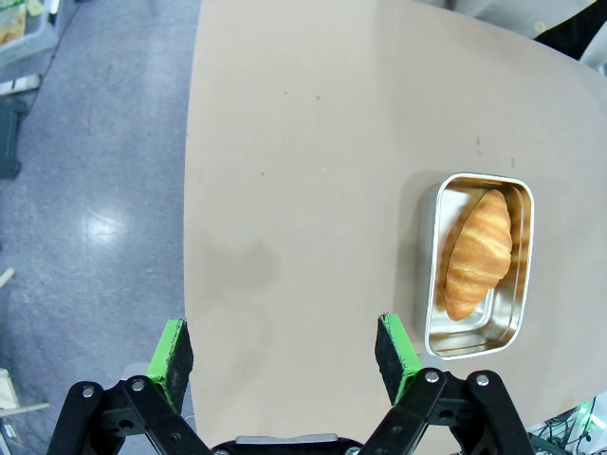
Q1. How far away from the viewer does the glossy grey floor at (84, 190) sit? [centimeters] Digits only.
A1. 111.8

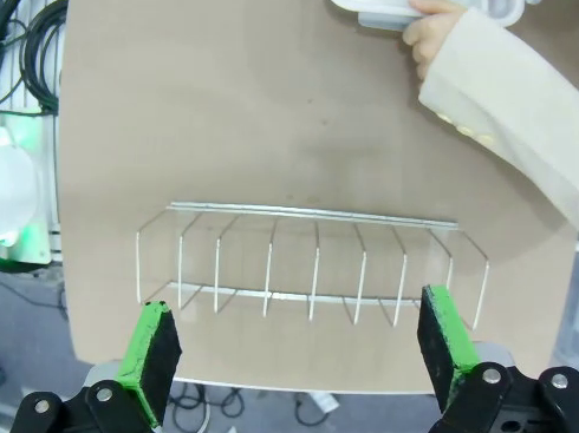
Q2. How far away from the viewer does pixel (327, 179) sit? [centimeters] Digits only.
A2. 42.1

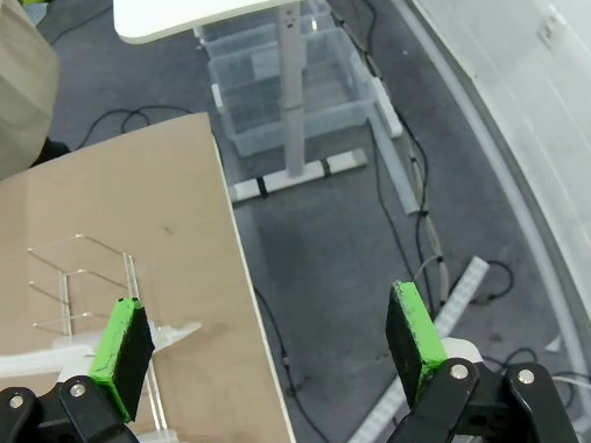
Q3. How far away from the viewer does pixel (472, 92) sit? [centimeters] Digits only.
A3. 166.9

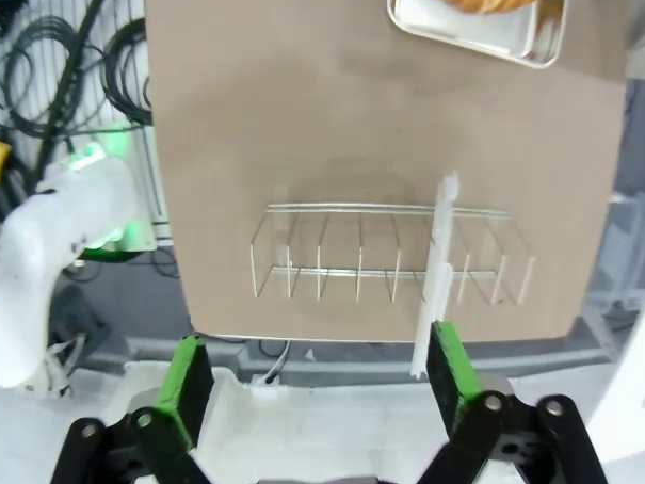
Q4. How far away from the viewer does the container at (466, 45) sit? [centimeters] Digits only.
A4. 36.3

